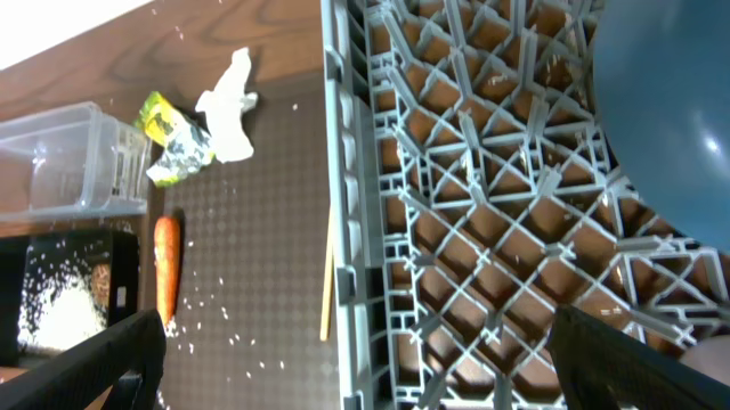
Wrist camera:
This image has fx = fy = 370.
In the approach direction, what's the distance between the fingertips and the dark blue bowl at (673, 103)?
Roughly 11.7 cm ahead of the tips.

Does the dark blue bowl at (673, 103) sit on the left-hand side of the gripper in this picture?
no

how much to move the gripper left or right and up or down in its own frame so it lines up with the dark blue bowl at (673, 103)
The gripper should go 15.6 cm to the right and 4.1 cm up.

